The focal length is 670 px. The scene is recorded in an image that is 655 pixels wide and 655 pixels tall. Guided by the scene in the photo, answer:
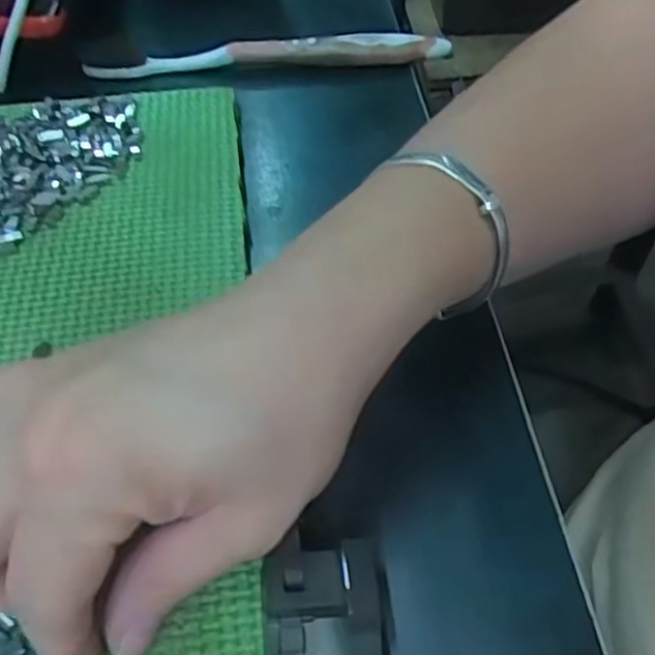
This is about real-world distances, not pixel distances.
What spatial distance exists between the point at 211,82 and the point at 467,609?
29.8cm

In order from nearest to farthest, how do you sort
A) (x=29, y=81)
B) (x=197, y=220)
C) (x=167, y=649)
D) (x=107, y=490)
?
(x=107, y=490), (x=167, y=649), (x=197, y=220), (x=29, y=81)

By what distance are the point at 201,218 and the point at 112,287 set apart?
47 millimetres

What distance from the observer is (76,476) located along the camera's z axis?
0.473 feet

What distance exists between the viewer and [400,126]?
1.119 feet

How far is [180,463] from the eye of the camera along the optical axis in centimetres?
15.1

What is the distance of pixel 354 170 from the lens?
1.115 feet

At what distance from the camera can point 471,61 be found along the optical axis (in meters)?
0.380

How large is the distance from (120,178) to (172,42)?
16.9 cm

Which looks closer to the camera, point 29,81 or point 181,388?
point 181,388

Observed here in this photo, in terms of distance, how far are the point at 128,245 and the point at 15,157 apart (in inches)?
2.97

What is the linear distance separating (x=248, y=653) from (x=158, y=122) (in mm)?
241

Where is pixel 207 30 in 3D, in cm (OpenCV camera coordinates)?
(-6.9, -17.9, 44.3)

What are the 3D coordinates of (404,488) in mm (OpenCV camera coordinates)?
(27, 56, 225)

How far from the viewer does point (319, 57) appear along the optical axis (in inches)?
14.43

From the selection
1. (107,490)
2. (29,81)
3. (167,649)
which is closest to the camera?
(107,490)

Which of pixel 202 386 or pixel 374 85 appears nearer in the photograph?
pixel 202 386

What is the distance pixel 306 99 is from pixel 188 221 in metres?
0.109

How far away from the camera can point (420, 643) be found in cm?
18.7

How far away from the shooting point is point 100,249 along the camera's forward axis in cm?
28.7

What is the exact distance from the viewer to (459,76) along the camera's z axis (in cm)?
37.7

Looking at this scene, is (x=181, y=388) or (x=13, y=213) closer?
(x=181, y=388)

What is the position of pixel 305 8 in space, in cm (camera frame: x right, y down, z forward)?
(-1.1, -20.7, 46.7)
